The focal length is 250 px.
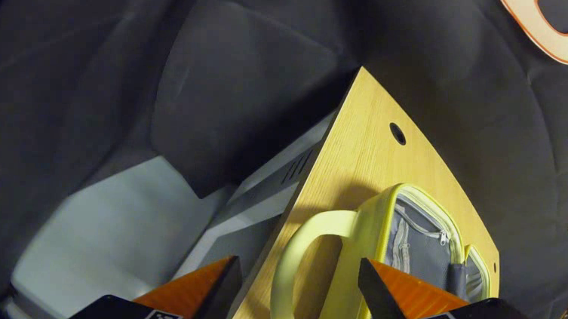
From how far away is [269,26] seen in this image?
0.470 meters

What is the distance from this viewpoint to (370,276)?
12.1cm

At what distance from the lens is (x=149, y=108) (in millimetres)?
645

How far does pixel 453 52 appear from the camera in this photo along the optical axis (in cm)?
36.4

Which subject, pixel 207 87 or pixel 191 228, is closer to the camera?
pixel 207 87

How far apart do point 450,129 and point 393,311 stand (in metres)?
0.611

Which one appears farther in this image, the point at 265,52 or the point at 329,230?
the point at 265,52

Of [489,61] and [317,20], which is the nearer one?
[489,61]

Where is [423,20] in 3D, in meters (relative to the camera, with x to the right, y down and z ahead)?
(0.273, -0.321, 0.348)

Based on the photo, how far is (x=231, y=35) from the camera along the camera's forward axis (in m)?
0.483

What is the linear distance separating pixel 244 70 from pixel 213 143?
288mm

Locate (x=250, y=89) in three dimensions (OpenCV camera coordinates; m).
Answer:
(-0.089, -0.207, 0.602)

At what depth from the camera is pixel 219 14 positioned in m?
0.434

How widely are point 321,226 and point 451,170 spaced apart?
2.124 feet

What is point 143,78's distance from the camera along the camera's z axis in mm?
496

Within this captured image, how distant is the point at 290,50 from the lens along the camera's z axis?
52.2cm

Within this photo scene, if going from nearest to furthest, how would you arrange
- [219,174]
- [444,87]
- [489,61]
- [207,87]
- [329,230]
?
[329,230] < [489,61] < [444,87] < [207,87] < [219,174]

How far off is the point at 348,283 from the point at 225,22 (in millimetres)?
576

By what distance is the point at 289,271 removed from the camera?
14.4cm

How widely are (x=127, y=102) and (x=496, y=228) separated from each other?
137.2 cm

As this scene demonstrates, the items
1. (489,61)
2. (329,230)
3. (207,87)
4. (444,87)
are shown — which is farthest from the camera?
(207,87)

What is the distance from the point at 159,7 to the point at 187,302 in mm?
489

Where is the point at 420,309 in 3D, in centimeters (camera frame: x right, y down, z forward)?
(5.7, 7.4, 7.2)
